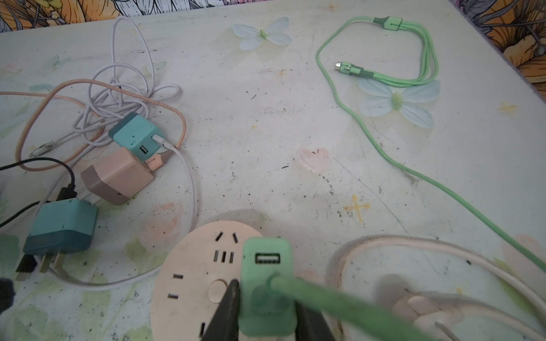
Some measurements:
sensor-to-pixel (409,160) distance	0.210 m
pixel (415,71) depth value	0.269 m
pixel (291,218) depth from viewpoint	0.191 m
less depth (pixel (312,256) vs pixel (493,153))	pixel (312,256)
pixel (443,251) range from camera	0.168 m
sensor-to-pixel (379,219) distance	0.184 m
